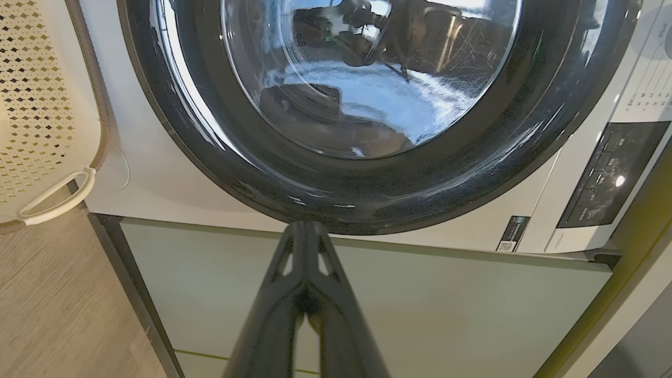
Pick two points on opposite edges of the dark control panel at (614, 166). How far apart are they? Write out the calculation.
Actual size ≈ 14.5 cm
Edge pixels: (581, 227), (639, 122)
Apparent size = √((639 - 581)² + (227 - 122)²) = 120 px
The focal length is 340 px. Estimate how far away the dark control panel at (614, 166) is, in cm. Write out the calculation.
Depth = focal length · actual size / apparent size = 340 · 14.5 / 120 = 41.1 cm
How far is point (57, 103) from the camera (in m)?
0.433
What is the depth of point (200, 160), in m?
0.413
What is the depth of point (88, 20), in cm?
39.3
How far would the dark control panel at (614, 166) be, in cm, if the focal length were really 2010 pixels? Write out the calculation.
Depth = focal length · actual size / apparent size = 2010 · 14.5 / 120 = 242.9 cm
